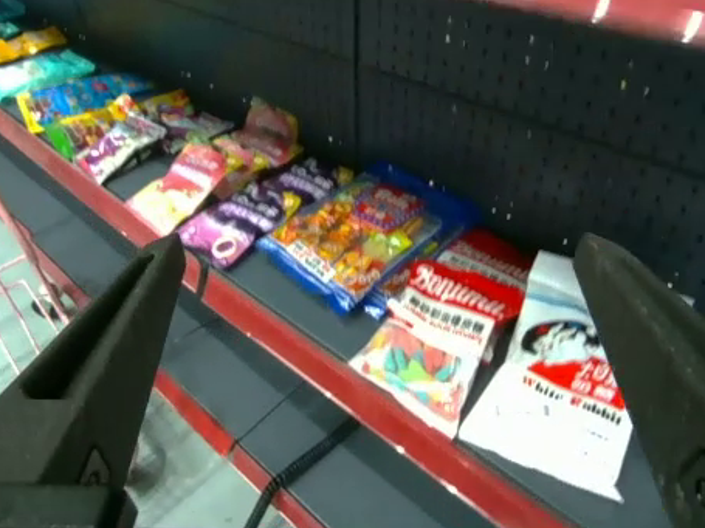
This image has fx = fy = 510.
[INFO] closer to viewer the surface at [137, 195] vs the red-edged shelf located at [309, 355]: The red-edged shelf located at [309, 355]
[INFO] camera depth of the surface at [103, 229]: 1342 millimetres
[INFO] the surface at [324, 161] distance from viewpoint: 851 millimetres
[INFO] lens-to-surface at [271, 50] distance: 798 millimetres
[INFO] true distance the red-edged shelf located at [309, 355] to the surface at [53, 236]: 1097 millimetres
